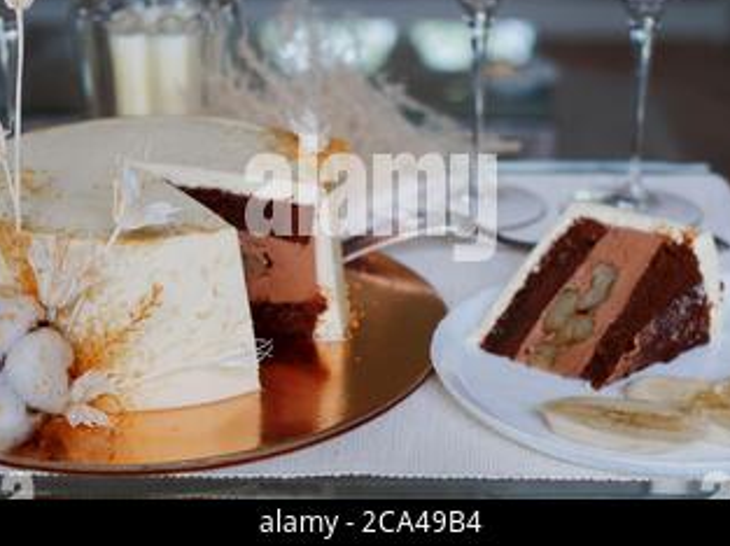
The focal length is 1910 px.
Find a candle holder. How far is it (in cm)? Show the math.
Pixel: (150, 45)
Edge pixels: (80, 75), (241, 8)
Size in the image = sqrt((241 - 80)^2 + (75 - 8)^2) = 174 px
Real size: about 9.5 cm
Distance from the camera = focal length * real size / size in the image = 1910 * 9.5 / 174 = 104.3 cm
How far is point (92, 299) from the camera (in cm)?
77.8
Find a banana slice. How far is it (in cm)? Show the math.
Pixel: (621, 423)
Edge pixels: (542, 414), (700, 432)
Size in the image = sqrt((700 - 542)^2 + (432 - 414)^2) = 159 px
Real size: about 6.2 cm
Distance from the camera = focal length * real size / size in the image = 1910 * 6.2 / 159 = 74.5 cm
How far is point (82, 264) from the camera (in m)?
0.77
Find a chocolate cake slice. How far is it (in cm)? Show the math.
Pixel: (607, 297)
Edge pixels: (479, 332), (717, 267)
Size in the image = sqrt((717 - 479)^2 + (332 - 267)^2) = 247 px
Real size: about 10.7 cm
Distance from the camera = focal length * real size / size in the image = 1910 * 10.7 / 247 = 82.7 cm
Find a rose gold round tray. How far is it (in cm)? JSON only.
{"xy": [211, 428], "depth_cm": 76.9}
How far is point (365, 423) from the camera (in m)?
0.78
